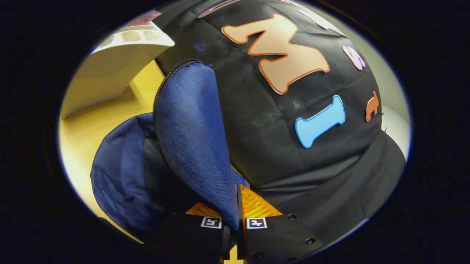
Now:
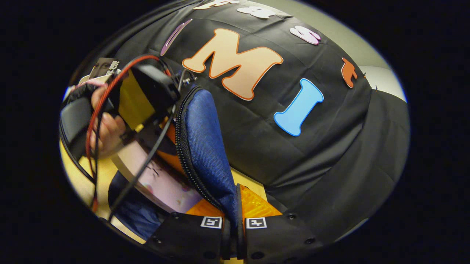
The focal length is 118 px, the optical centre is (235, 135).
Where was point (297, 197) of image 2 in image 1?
[275, 205]
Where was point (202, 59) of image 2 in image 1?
[248, 32]
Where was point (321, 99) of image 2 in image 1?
[341, 122]
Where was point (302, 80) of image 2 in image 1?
[335, 96]
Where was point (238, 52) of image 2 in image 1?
[290, 42]
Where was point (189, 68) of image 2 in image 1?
[228, 35]
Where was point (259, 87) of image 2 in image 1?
[295, 86]
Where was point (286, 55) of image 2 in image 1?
[333, 67]
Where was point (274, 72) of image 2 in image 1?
[315, 77]
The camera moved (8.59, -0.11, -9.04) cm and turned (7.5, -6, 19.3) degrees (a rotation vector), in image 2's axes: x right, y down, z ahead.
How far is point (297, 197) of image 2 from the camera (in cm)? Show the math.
Match in image 1: (275, 205)
Lens distortion: too large to triangulate
Estimated depth ≈ 62.5 cm
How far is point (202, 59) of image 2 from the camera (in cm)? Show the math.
Match in image 1: (248, 32)
Lens distortion: too large to triangulate
Estimated depth ≈ 41.1 cm
